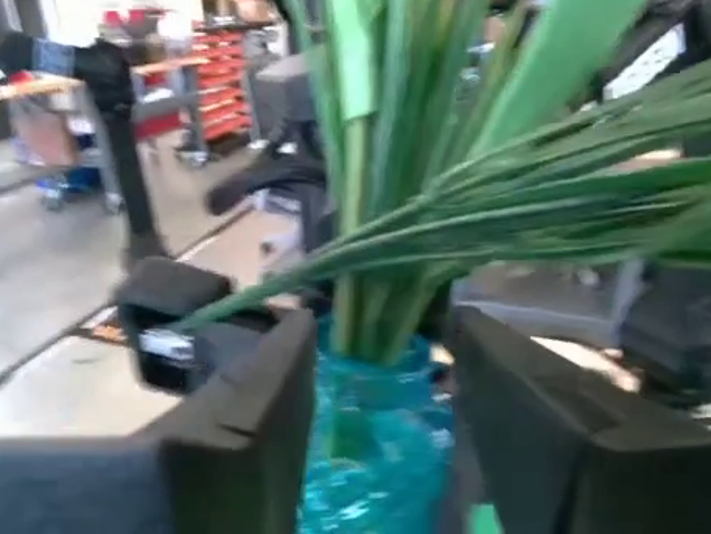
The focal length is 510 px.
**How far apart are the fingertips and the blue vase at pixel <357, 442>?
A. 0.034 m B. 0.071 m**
A

